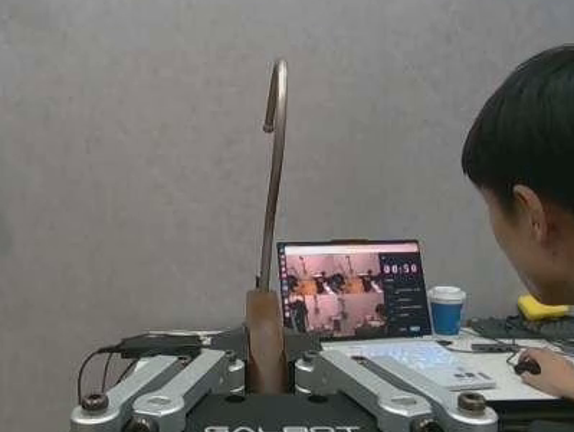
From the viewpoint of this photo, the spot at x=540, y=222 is 53 centimeters away.
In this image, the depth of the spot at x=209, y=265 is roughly 135 centimeters.
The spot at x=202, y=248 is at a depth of 135 centimeters.
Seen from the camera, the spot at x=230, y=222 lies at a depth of 136 centimeters.
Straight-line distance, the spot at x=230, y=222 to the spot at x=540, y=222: 92 centimeters.
